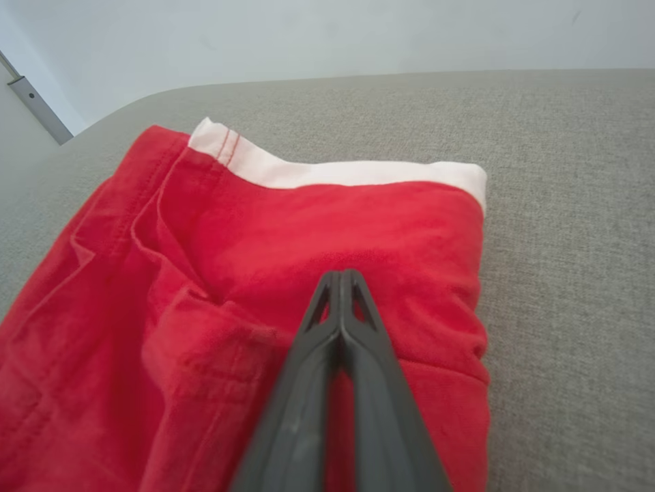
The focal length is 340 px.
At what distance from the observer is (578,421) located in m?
0.08

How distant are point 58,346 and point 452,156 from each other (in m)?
0.17

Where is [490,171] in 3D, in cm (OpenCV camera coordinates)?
(7.7, -3.5, 15.3)

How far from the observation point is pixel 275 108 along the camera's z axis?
0.810ft

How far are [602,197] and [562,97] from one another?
0.332ft

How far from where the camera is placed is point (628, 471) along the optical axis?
2.90 inches

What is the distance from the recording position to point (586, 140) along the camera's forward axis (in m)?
0.16

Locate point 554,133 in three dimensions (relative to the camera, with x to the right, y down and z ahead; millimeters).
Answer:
(118, -59, 165)

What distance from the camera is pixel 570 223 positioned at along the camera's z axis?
0.12 m

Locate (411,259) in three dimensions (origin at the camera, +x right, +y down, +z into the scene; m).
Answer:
(0.023, 0.004, 0.093)

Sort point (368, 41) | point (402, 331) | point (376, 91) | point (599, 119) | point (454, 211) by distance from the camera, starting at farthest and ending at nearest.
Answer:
point (368, 41), point (376, 91), point (599, 119), point (454, 211), point (402, 331)

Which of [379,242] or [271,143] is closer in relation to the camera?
[379,242]

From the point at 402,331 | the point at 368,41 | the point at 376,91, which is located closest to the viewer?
the point at 402,331

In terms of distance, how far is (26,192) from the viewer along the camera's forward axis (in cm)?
24.2

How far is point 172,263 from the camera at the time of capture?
0.11 m

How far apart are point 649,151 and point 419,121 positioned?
114 mm

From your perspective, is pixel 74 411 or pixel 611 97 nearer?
pixel 74 411

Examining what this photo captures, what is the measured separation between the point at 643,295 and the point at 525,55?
1.208 feet

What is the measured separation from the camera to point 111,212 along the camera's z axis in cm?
12.0

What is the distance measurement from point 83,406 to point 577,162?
207 millimetres

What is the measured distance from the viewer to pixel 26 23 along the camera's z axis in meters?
0.70

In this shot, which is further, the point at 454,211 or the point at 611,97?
the point at 611,97

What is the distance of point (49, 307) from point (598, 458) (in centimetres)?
15.5
